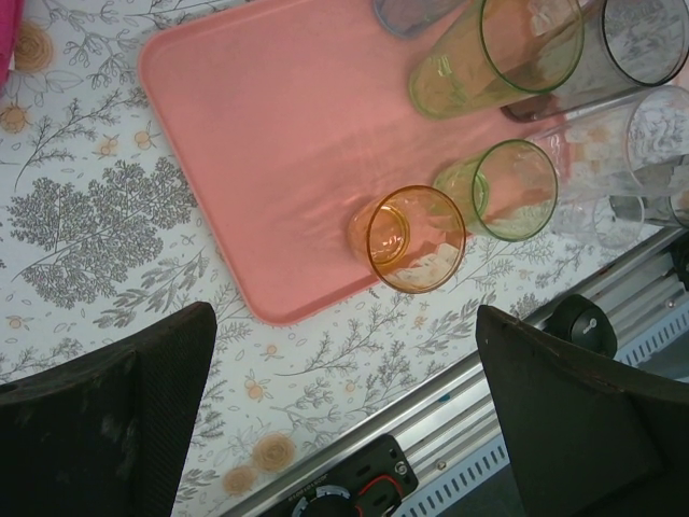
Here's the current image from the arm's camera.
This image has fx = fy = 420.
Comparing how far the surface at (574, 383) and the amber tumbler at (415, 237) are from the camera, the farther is the amber tumbler at (415, 237).
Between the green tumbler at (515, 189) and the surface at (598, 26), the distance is 151 millimetres.
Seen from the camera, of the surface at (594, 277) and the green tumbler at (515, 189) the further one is the surface at (594, 277).
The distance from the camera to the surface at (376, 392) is 430 millimetres.
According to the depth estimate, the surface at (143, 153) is 353 millimetres from the camera.
